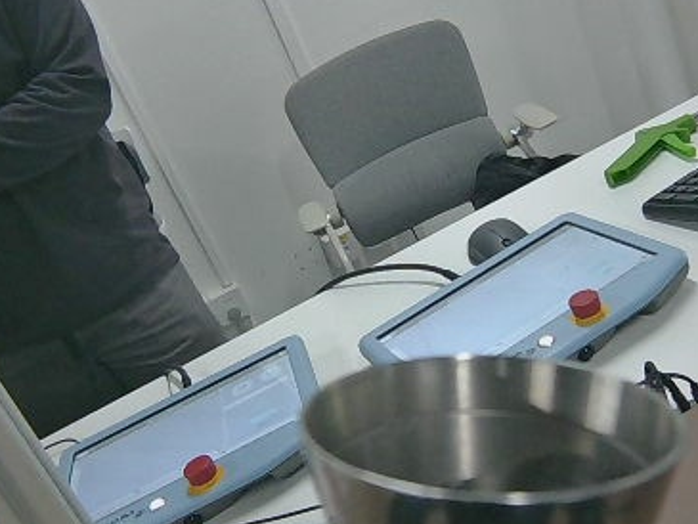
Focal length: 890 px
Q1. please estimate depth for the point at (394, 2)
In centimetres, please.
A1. approx. 239.5 cm

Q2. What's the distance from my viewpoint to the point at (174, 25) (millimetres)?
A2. approx. 2247 mm

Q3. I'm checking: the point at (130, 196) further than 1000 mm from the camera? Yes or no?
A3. yes

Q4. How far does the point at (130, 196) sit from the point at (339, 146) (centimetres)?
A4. approx. 70.2 cm

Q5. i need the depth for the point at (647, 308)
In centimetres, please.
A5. approx. 83.3 cm

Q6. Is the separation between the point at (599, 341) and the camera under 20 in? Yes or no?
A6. no

